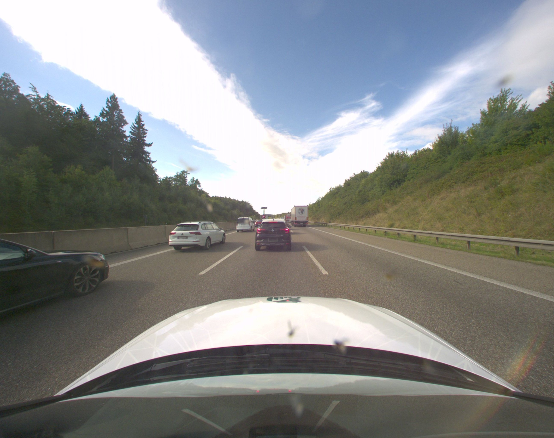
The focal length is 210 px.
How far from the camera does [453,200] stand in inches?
753

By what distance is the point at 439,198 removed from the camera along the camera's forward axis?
21.5 metres

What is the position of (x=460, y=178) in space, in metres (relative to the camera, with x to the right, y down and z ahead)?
(18.73, -4.00, 21.68)

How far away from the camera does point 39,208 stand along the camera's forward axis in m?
26.0

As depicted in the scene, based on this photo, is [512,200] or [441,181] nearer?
[512,200]

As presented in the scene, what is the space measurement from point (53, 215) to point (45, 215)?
2085 mm

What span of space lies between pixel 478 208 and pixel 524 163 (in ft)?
25.3

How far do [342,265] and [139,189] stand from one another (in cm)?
6054

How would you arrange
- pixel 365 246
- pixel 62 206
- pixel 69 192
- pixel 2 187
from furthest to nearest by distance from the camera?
pixel 69 192, pixel 62 206, pixel 2 187, pixel 365 246

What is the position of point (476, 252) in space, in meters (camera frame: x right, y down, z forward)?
(8.44, 1.49, 8.93)

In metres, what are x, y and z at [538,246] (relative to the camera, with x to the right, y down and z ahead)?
(8.62, 0.93, 6.93)

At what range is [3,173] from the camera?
24.5m

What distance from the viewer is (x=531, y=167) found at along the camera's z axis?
16115 millimetres

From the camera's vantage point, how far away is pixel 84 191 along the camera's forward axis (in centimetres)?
3237

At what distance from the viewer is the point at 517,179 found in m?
16.0

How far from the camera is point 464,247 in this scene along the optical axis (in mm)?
10017

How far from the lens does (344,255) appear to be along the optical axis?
848 cm

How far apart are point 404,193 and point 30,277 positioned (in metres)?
36.1

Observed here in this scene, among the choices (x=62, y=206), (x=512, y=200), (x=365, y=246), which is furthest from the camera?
(x=62, y=206)

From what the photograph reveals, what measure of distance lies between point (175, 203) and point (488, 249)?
77555 mm

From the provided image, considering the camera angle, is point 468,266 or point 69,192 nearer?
point 468,266

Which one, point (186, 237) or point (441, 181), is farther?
point (441, 181)

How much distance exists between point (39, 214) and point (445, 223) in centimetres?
4550
